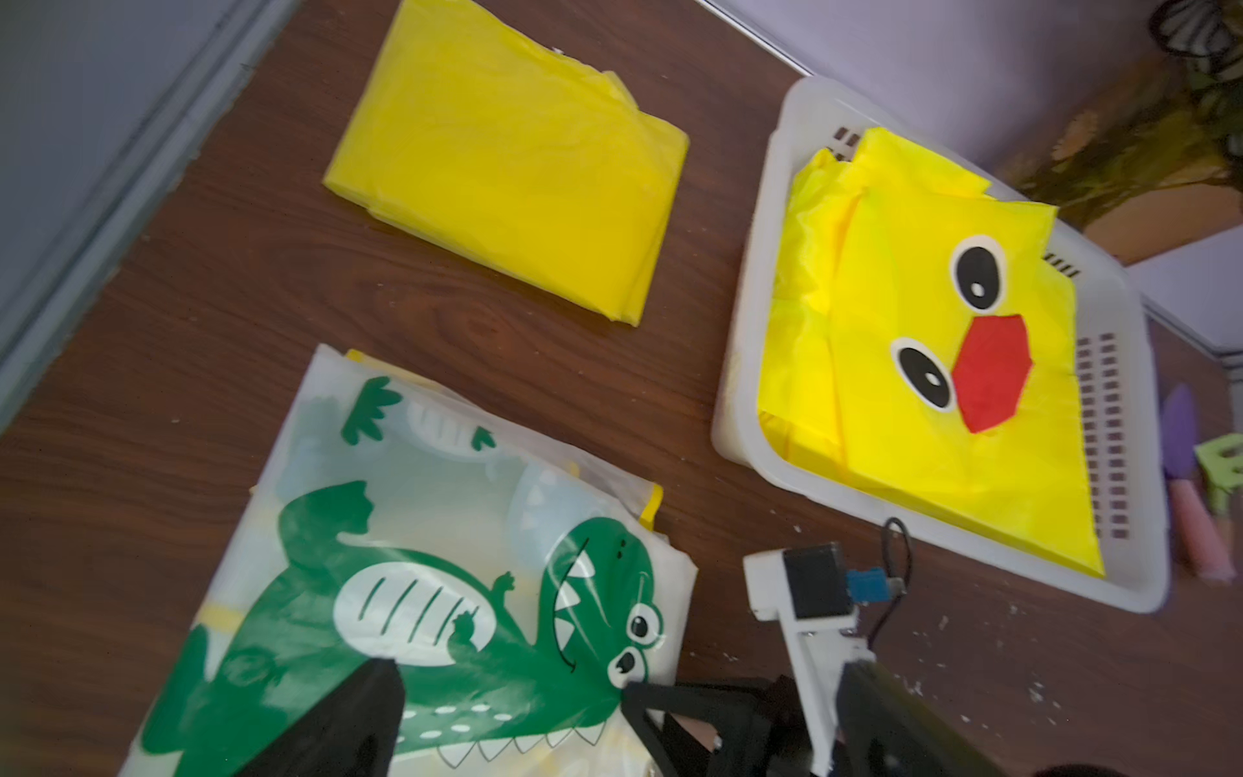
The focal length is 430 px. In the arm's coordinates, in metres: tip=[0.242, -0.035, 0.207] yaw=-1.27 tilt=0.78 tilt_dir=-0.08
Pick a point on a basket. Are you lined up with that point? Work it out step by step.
Basket: pixel (826, 114)
Where the gripper would land if lowered vertically: (525, 586)
Offset right in the picture ≈ 0.185 m
Offset up in the picture ≈ 0.289 m
Picture right, in the arm's axes = (cos(yaw), sin(yaw)) = (cos(-1.27), sin(-1.27)) = (0.296, -0.955)
Picture up, in the arm's axes = (-sin(yaw), cos(yaw)) = (0.955, 0.296)
Move = offset right × picture right + offset up × picture up = 0.185 × (0.296, -0.955) + 0.289 × (0.955, 0.296) = (0.331, -0.091) m
Goal = tip + move = (0.242, -0.035) + (0.331, -0.091) = (0.573, -0.126) m
Distance to move = √(0.331² + (-0.091)²) = 0.343 m
Lined up (within 0.02 m)? 0.343 ≥ 0.02, so no
